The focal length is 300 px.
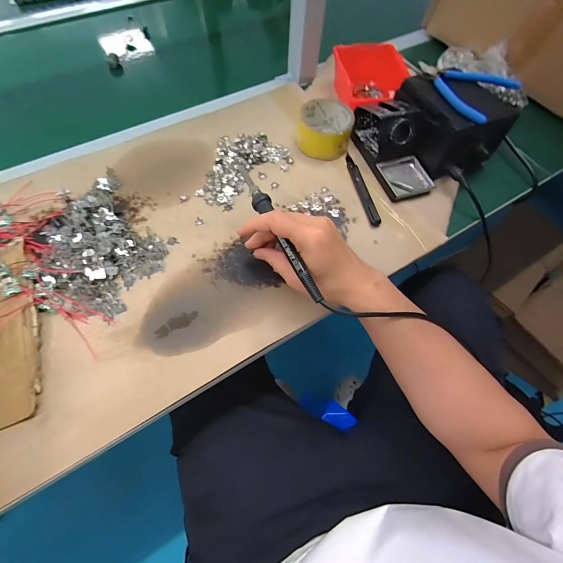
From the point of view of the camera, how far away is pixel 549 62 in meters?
0.73

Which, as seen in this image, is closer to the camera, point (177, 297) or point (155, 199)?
point (177, 297)

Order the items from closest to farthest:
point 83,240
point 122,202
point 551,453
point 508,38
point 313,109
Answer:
point 551,453
point 83,240
point 122,202
point 313,109
point 508,38

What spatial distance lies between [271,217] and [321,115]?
305mm

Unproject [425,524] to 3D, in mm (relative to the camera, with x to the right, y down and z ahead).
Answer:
(144, 244, 302)

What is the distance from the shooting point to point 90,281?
1.212 ft

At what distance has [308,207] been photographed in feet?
1.46

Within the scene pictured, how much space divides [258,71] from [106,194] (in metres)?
0.77

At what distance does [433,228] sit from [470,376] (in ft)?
0.70

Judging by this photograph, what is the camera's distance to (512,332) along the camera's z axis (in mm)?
1022

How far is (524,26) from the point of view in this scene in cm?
53.3

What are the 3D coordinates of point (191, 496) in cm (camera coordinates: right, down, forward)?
(-12.7, 30.3, 42.3)

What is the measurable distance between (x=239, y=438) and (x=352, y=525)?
16.8 centimetres

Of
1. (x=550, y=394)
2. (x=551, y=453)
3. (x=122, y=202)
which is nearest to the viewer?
(x=551, y=453)

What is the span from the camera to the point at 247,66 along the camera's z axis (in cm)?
94.1

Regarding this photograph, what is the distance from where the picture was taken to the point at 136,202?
0.44 m

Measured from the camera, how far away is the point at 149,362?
34.0 cm

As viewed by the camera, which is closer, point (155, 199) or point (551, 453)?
point (551, 453)

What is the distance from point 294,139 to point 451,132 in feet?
0.75

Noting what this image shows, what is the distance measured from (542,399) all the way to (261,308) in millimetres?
1271

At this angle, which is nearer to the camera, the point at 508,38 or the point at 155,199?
the point at 155,199

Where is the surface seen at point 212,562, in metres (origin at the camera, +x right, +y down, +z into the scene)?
(-0.087, 0.356, 0.381)

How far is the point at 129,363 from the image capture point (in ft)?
1.11
